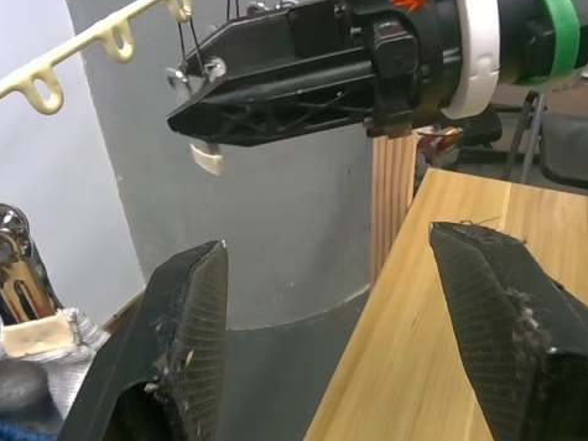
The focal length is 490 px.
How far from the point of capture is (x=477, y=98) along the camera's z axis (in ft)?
0.57

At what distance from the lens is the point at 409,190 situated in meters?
0.53

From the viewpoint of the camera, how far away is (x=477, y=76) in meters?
0.17

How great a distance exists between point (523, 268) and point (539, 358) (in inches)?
0.68

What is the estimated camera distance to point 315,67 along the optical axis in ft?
0.52

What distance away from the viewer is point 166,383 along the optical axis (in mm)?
63

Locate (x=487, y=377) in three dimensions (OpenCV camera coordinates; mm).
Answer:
(32, 26, 78)

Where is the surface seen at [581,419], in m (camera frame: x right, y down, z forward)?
(0.038, 0.026, 0.064)

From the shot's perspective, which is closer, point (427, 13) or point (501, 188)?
point (427, 13)

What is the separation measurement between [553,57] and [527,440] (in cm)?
14.2

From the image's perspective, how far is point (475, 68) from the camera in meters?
0.17

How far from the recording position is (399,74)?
15.8 cm

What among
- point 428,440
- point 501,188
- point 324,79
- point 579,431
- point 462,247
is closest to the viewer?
point 579,431

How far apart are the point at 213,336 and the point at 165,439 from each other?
0.02 meters

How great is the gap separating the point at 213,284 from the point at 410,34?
11.0cm

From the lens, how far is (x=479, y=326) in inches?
3.18

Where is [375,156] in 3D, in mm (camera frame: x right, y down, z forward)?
(89, -68, 524)

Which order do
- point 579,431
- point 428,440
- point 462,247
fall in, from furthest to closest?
point 428,440 > point 462,247 > point 579,431

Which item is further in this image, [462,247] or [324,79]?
[324,79]

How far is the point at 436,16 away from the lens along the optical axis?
0.16 metres

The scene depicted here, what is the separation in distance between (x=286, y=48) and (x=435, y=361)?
24.9cm

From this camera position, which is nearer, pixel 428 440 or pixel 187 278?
pixel 187 278
